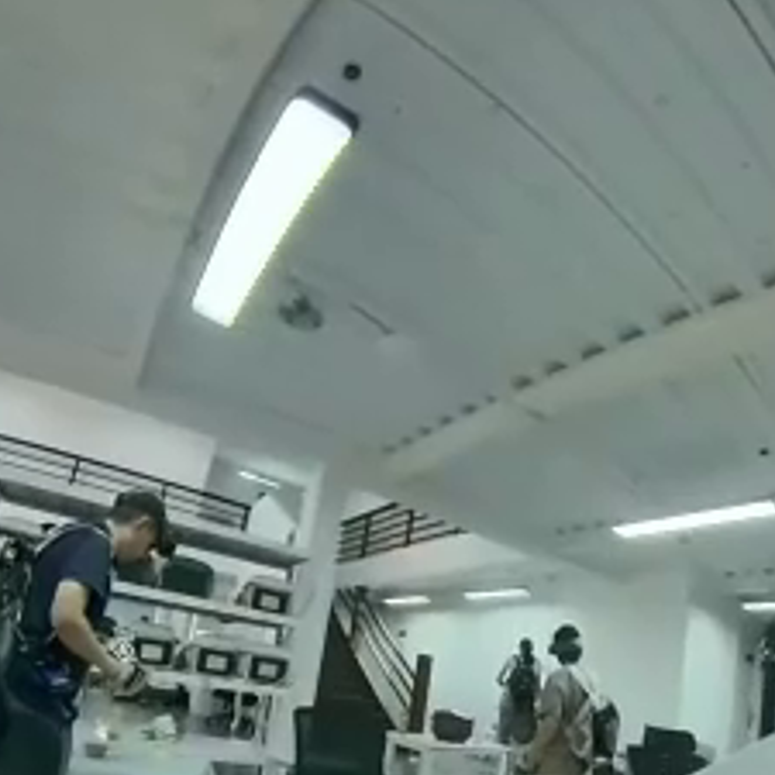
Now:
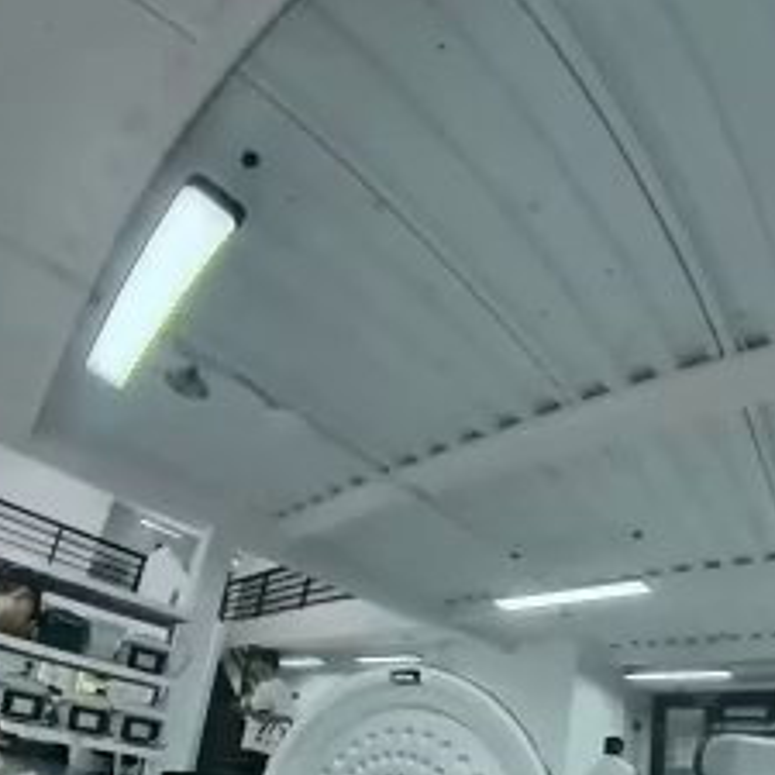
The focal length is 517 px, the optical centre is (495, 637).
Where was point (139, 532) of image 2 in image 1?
[240, 483]
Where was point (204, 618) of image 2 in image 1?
[323, 556]
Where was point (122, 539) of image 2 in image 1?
[225, 490]
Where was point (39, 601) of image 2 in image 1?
[162, 533]
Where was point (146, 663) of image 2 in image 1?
[269, 603]
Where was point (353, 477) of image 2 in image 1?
[465, 404]
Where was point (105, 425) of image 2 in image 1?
[210, 370]
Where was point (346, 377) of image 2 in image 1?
[460, 297]
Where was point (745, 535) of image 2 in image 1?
out of view
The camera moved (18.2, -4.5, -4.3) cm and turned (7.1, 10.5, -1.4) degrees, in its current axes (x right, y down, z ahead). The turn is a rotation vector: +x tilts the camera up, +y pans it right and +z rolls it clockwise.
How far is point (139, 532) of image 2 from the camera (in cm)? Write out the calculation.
Same point in image 1: (240, 483)
Lens distortion: too large to triangulate
Depth ≈ 717.7 cm
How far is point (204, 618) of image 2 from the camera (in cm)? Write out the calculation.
Same point in image 1: (323, 556)
Lens distortion: too large to triangulate
Depth ≈ 328.6 cm
